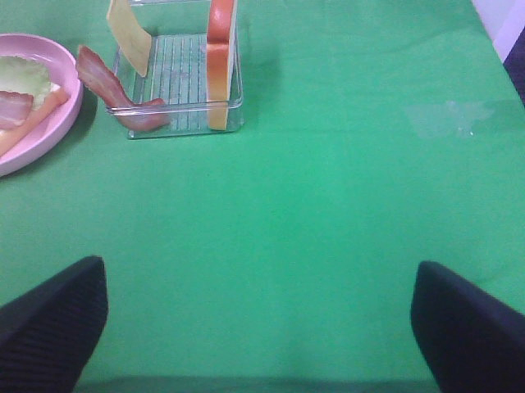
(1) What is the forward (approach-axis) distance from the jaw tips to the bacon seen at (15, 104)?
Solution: 33.1 cm along the approach axis.
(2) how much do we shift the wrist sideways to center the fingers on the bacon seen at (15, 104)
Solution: For the bacon seen at (15, 104): 24.8 cm to the left.
